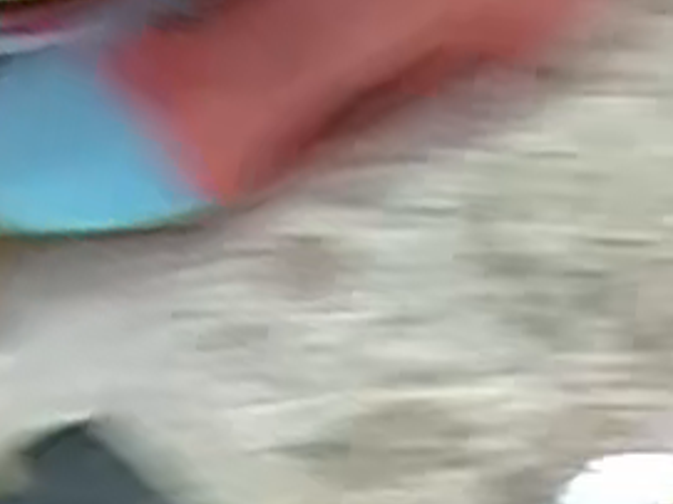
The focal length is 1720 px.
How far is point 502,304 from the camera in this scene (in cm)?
58.9

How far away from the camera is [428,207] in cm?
62.2

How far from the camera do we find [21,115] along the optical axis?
24.03 inches

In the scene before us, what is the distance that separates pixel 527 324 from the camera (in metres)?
0.578

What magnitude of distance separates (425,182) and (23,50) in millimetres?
147

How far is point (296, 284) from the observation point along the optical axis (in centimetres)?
60.8

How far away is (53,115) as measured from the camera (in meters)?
0.614

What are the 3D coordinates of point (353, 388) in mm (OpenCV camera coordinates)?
(6, 46, 574)

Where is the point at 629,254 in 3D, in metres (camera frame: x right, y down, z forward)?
(0.102, 0.001, 0.591)

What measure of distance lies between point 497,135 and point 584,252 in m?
0.064

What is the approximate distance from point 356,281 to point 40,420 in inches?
4.62

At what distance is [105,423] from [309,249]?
0.319 ft

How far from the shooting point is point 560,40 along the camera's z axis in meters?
0.649

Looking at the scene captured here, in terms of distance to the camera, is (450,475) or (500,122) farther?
(500,122)

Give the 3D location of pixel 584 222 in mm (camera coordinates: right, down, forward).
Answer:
(88, -11, 603)

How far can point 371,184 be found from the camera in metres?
0.631

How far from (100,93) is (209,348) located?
9.9cm

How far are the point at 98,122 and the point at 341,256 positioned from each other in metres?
0.098

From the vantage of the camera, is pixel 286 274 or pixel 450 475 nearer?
pixel 450 475

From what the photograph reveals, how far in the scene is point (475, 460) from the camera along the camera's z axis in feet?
1.808
